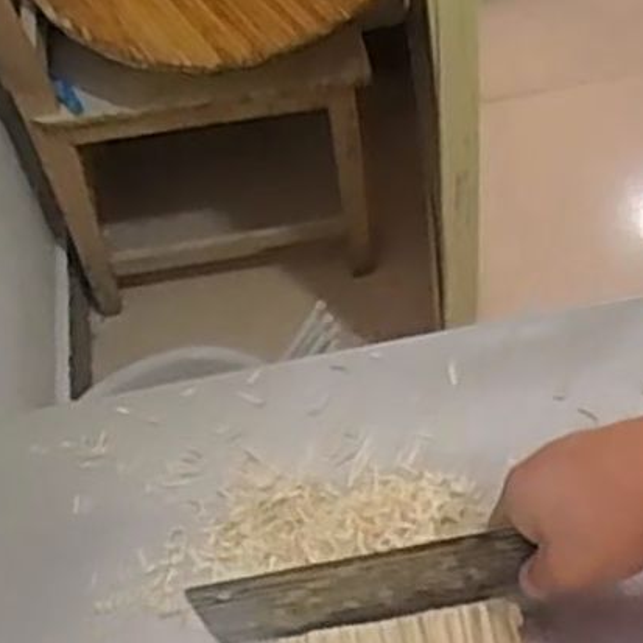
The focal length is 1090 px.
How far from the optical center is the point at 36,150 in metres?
1.377

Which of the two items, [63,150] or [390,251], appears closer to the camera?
[63,150]

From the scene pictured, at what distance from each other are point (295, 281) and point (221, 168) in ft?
0.757

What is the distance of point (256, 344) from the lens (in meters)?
1.746

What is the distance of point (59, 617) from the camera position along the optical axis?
0.660 meters

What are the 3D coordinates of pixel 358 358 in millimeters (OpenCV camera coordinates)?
(25, 24, 736)

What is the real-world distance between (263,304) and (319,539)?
1.072 meters

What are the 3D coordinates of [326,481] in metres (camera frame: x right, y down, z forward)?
(0.003, 0.098, 0.687)

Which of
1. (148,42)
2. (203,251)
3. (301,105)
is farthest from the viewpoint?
(203,251)

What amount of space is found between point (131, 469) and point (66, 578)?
2.98 inches

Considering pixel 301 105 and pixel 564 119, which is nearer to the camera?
pixel 301 105

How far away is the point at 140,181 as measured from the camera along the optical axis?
69.12 inches

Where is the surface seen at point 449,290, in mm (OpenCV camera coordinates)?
(153, -38, 1307)

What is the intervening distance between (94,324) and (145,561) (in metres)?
1.060

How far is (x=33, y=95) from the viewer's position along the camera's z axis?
4.320 ft

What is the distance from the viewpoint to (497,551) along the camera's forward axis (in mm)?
584

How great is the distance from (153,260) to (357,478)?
1043 millimetres

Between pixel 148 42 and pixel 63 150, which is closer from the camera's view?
pixel 148 42

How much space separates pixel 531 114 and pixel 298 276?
20.44 inches

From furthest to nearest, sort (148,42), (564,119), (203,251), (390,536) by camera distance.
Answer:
(564,119), (203,251), (148,42), (390,536)

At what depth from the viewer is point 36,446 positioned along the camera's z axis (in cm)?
72.3

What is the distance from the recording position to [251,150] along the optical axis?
5.744 feet

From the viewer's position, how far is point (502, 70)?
1.834 meters
